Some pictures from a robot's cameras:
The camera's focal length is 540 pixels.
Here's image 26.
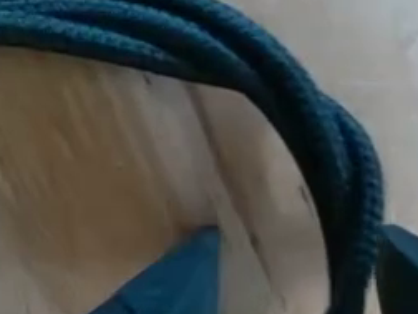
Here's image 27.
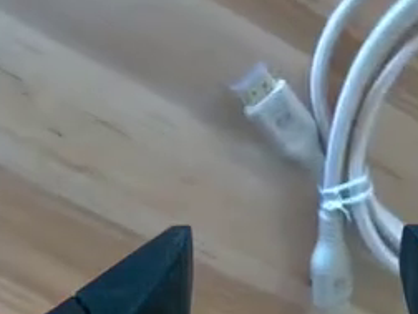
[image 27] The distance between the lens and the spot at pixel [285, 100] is 22.6 cm.
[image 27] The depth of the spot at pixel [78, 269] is 24.9 cm.
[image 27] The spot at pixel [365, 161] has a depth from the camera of 23.1 cm.
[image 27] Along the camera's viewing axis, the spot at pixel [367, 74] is 21.9 cm out.
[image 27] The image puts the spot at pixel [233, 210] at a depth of 24.1 cm.
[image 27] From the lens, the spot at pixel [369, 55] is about 21.4 cm away.
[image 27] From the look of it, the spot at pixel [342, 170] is 22.8 cm from the camera.
